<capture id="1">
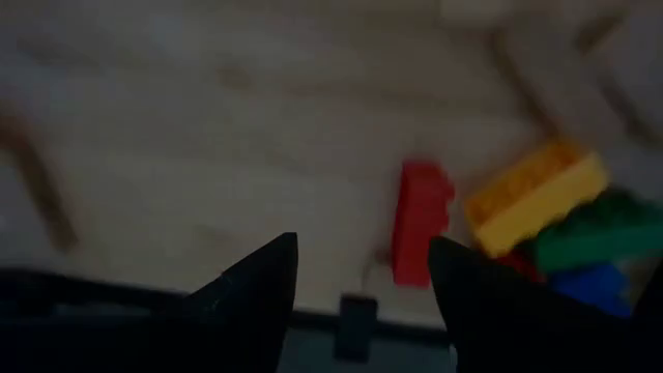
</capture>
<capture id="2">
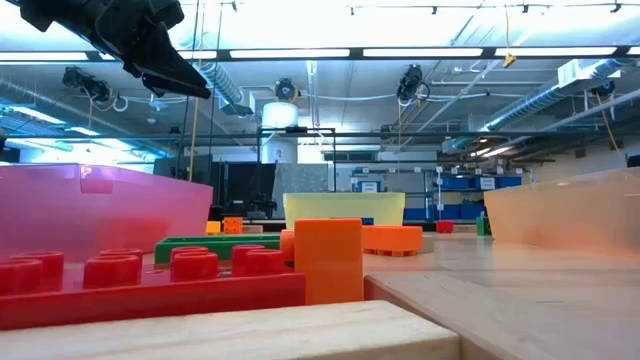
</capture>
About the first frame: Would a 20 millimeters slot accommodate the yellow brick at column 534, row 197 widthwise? nope
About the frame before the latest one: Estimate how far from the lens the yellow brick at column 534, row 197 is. about 160 millimeters
